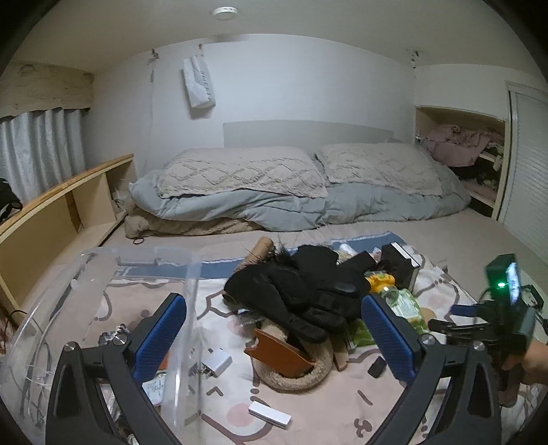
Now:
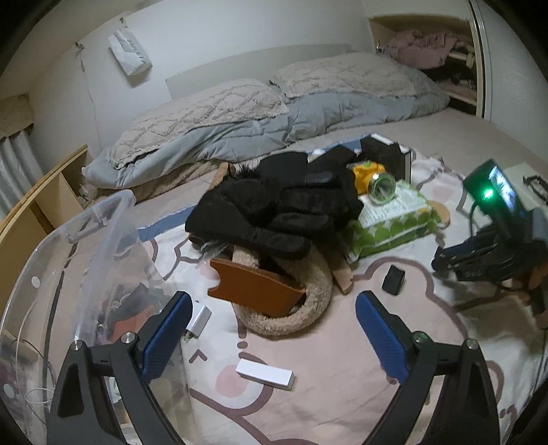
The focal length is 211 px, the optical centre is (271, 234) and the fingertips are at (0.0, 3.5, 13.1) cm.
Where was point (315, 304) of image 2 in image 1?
[318, 374]
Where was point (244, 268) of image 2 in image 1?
[278, 341]
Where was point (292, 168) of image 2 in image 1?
[324, 267]
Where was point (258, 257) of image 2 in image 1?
[287, 334]
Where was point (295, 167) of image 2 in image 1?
[327, 268]
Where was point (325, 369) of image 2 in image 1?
[313, 419]
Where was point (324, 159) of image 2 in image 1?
[351, 265]
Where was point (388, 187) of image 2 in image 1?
[393, 297]
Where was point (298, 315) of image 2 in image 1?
[304, 379]
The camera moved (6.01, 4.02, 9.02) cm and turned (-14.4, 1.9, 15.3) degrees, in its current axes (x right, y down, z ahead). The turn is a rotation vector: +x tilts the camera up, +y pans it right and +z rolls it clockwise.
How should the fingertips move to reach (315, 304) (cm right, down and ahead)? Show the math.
Same point in image 1: (318, 374)
Lens distortion: too large to triangulate
Depth by eye ≈ 22.9 cm
Right of the camera ≈ 5.1 cm
Down from the camera ≈ 8.1 cm
From the fingertips = (right, down, depth) - fingertips = (5.1, 8.1, 22.9) - (0.0, 3.5, 13.1) = (5.1, 4.6, 9.8) cm
Between the fingers? no
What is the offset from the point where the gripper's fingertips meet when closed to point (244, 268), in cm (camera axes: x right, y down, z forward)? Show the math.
Same point in image 1: (278, 341)
Lens distortion: too large to triangulate
Depth by eye ≈ 21.9 cm
Right of the camera = (x - centre x) · depth / focal length = (244 - 271) · 21.9 / 211 = -2.8 cm
Down from the camera = (y - centre y) · depth / focal length = (268 - 234) · 21.9 / 211 = 3.5 cm
From the fingertips = (right, down, depth) - fingertips = (-2.8, 3.5, 21.9) - (0.0, 3.5, 13.1) = (-2.8, 0.0, 8.8) cm
Between the fingers? no
